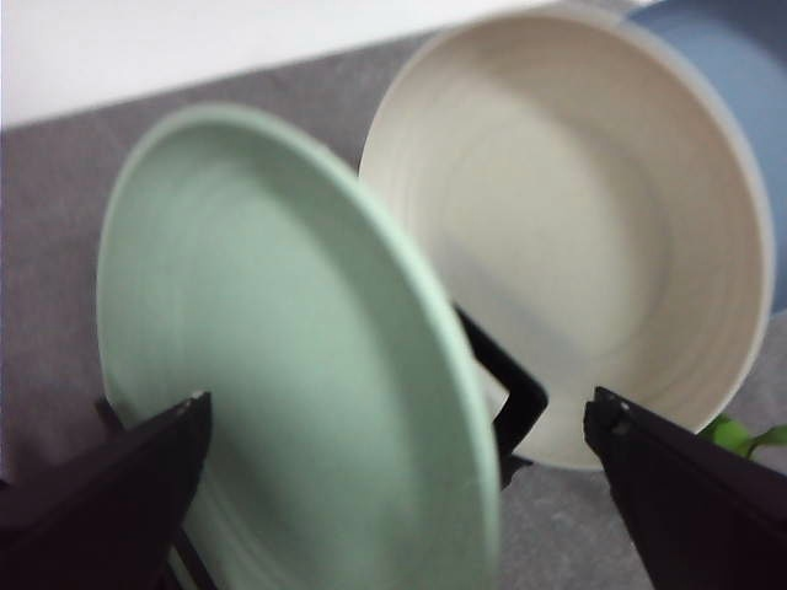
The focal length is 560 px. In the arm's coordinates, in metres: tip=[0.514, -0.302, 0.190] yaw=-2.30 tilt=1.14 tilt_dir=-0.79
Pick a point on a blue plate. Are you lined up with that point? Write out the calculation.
Blue plate: at (733, 39)
Where the gripper would land if it went straight down: (379, 524)
Error right in the picture ≈ 0.196 m
Error up in the picture ≈ 0.262 m
Picture right, in the arm's axes = (cos(yaw), sin(yaw)) = (cos(-2.30), sin(-2.30)) = (-0.666, -0.746)
Picture up, in the arm's axes = (-sin(yaw), cos(yaw)) = (0.746, -0.666)
Move = error right · picture right + error up · picture up = 0.196 · (-0.666, -0.746) + 0.262 · (0.746, -0.666) = (0.065, -0.321) m
Target = tip + move = (0.514, -0.302) + (0.065, -0.321) = (0.579, -0.623) m
Distance to move = √(0.065² + (-0.321)²) = 0.328 m
Lined up (within 0.02 m)? 0.328 ≥ 0.02, so no
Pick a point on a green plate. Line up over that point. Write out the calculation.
Green plate: at (261, 285)
Where the gripper would land if it went straight down: (379, 524)
Error right in the picture ≈ -0.047 m
Error up in the picture ≈ 0.072 m
Picture right, in the arm's axes = (cos(yaw), sin(yaw)) = (cos(-2.30), sin(-2.30)) = (-0.666, -0.746)
Picture up, in the arm's axes = (-sin(yaw), cos(yaw)) = (0.746, -0.666)
Move = error right · picture right + error up · picture up = -0.047 · (-0.666, -0.746) + 0.072 · (0.746, -0.666) = (0.085, -0.013) m
Target = tip + move = (0.514, -0.302) + (0.085, -0.013) = (0.599, -0.315) m
Distance to move = √(0.085² + (-0.013)²) = 0.086 m
Lined up before moving (within 0.02 m)? 0.086 ≥ 0.02, so no
